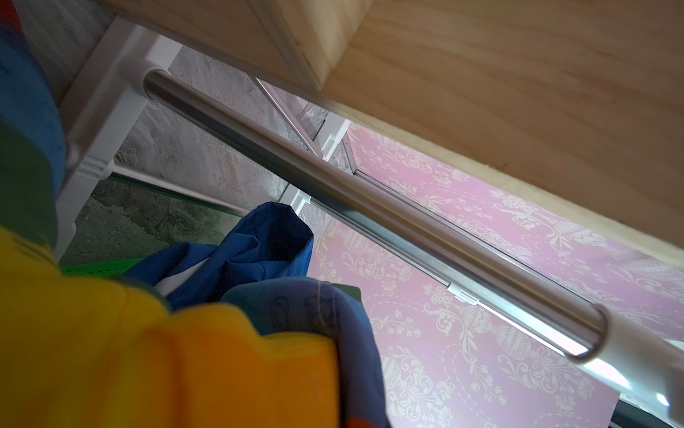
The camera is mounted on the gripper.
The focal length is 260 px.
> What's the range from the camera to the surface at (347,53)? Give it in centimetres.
11.9 cm
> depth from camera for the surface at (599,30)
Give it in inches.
3.6 in
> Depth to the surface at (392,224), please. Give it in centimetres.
13.7 cm
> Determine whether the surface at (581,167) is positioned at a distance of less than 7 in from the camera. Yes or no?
yes
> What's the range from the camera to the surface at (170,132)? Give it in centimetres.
28.9 cm
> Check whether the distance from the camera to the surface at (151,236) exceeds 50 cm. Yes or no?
no
